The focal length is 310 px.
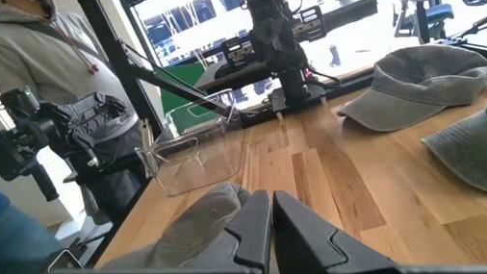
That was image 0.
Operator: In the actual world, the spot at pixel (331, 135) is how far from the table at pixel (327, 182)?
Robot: The distance is about 14.8 centimetres.
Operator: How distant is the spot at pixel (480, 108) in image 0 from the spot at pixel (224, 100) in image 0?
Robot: Somewhere around 53.5 centimetres.
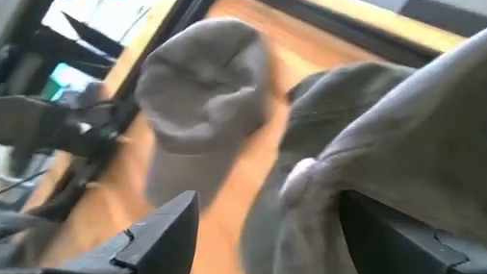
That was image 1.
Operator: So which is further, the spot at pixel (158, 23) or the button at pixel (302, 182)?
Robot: The spot at pixel (158, 23) is more distant.
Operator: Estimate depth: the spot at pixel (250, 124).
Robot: Depth: 38.3 centimetres.
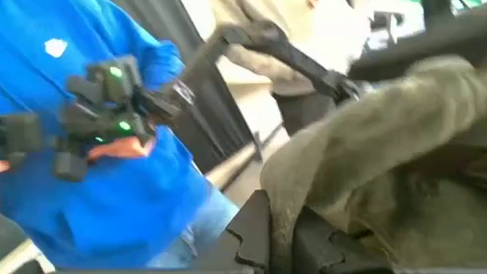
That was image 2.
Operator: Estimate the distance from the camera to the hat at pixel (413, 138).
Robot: Around 9.4 centimetres.
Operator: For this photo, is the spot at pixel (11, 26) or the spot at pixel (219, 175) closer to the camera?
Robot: The spot at pixel (11, 26).
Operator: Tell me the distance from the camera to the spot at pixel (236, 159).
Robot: 265.5 centimetres or so.
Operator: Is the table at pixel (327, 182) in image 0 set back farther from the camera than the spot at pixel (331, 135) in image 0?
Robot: no
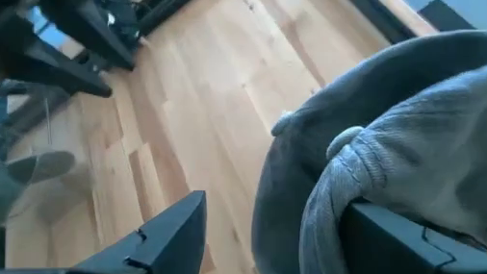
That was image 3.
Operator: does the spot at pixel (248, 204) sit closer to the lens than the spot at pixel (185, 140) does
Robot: yes
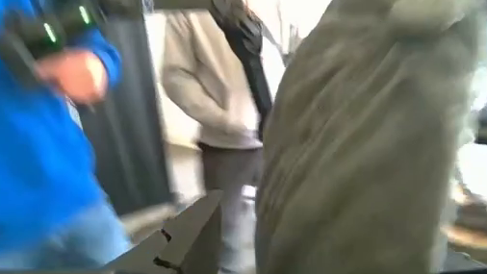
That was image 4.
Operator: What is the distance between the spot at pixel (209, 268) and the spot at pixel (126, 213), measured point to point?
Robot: Looks like 247.0 centimetres.
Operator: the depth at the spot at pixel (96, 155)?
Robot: Estimated at 210.0 centimetres.
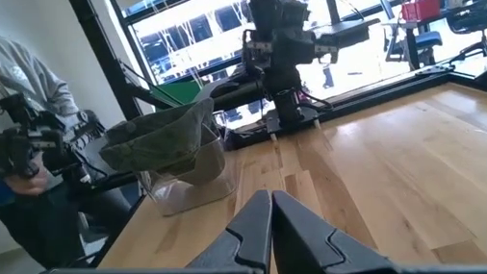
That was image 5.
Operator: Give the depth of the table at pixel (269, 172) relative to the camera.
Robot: Roughly 60.1 centimetres from the viewpoint.
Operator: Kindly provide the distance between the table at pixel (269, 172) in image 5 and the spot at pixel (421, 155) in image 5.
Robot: That's roughly 26.1 centimetres.
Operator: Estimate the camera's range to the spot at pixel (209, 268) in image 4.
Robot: I'd say 8.1 centimetres.
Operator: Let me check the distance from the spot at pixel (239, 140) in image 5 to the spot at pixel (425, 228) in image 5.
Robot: It's about 53.0 centimetres.
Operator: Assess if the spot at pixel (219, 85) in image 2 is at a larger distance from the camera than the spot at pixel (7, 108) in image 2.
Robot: yes
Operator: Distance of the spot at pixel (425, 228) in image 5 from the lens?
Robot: Looks like 33.2 centimetres.
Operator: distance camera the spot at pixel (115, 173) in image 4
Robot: Close to 219.8 centimetres.
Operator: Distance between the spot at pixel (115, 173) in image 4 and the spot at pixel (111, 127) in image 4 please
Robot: I get 33.8 centimetres.
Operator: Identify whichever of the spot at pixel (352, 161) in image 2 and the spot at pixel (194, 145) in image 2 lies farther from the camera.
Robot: That's the spot at pixel (194, 145) in image 2.
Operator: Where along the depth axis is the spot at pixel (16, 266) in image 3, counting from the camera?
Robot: It's about 55.1 centimetres away.
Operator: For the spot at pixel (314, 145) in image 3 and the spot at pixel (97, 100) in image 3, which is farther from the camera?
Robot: My answer is the spot at pixel (97, 100) in image 3.
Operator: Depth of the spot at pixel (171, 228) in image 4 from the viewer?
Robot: About 7.4 centimetres.
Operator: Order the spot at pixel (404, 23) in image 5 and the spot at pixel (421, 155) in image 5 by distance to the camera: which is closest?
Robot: That would be the spot at pixel (421, 155) in image 5.
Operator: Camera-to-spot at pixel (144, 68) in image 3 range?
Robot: Around 58.9 centimetres.
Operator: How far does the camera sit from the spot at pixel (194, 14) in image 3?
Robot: Roughly 58.2 centimetres.
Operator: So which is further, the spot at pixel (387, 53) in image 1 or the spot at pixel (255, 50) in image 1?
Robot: I think the spot at pixel (255, 50) in image 1.
